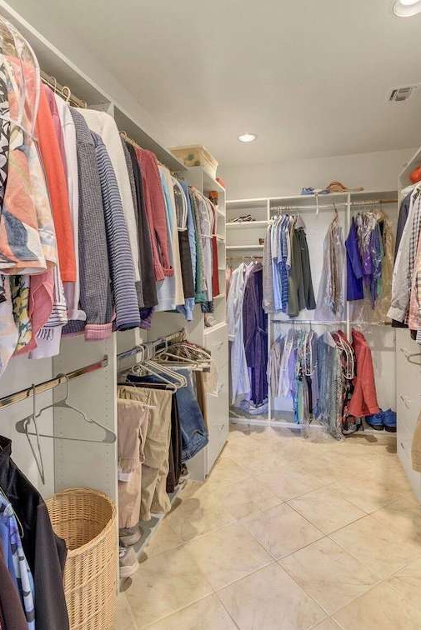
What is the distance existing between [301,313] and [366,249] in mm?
866

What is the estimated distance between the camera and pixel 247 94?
2182mm

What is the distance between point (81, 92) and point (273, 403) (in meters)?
3.16

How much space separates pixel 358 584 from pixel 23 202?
1.99m

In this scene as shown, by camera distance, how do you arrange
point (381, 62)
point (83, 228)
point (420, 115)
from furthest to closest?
point (420, 115)
point (381, 62)
point (83, 228)

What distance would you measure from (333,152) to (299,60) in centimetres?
152

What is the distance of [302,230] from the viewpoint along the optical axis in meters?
3.18

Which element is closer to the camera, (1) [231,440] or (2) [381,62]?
(2) [381,62]

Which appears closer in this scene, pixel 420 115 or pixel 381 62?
pixel 381 62

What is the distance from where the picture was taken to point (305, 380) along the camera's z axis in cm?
316

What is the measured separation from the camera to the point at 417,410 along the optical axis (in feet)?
7.04

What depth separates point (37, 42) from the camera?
1029mm

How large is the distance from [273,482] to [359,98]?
2.67 m

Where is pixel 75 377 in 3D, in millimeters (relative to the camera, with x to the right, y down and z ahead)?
(-541, 251, 1427)

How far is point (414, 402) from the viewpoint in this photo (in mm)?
2193

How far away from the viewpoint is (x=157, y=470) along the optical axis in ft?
5.41

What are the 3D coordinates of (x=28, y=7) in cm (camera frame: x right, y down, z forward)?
(-78, -132, 148)

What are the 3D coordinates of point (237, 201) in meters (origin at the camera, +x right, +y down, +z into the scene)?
(0.26, -1.10, 3.29)

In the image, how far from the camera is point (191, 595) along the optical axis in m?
1.55

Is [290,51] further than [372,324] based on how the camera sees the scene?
No

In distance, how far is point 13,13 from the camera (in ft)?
3.06

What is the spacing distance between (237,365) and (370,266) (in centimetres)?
151

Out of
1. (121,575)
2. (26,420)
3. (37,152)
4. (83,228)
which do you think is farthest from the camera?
(121,575)
